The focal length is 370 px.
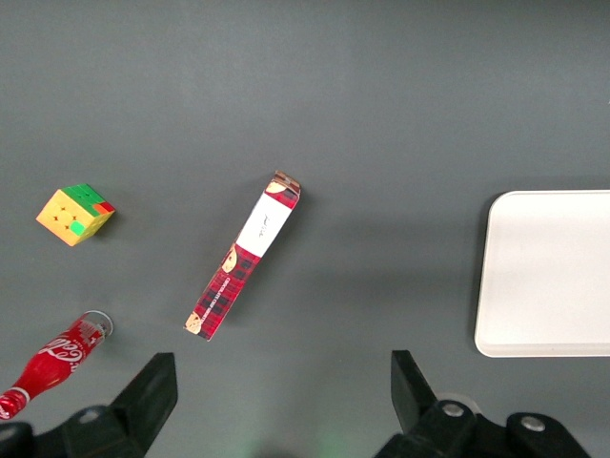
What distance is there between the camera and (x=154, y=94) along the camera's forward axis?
49.1 cm

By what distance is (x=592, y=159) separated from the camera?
1.683 ft

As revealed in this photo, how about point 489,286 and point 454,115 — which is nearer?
point 454,115

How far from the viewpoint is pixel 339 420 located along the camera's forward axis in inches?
24.57

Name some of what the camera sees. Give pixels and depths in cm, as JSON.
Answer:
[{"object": "red cookie box", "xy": [243, 256], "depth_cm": 45.7}, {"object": "pale beige tray", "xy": [547, 273], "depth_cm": 55.6}, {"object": "colourful cube", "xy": [76, 213], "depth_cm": 47.5}]

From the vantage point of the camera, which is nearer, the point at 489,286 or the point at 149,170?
the point at 149,170

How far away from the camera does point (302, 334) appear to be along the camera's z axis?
0.58 metres

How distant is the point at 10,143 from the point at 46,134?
0.168ft

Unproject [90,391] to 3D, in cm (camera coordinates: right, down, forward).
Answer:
(-36.0, 26.0, 60.7)

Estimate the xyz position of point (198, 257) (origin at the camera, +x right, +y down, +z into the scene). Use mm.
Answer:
(-162, 34, 549)

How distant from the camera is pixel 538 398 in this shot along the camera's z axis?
2.009ft

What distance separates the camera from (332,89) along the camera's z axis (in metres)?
0.49

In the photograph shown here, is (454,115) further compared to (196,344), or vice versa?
(196,344)

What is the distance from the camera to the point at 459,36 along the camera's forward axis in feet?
1.55

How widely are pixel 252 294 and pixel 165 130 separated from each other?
265 millimetres

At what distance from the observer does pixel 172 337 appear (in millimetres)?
583

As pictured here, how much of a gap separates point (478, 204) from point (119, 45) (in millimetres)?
533

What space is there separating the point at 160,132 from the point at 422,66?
362 mm
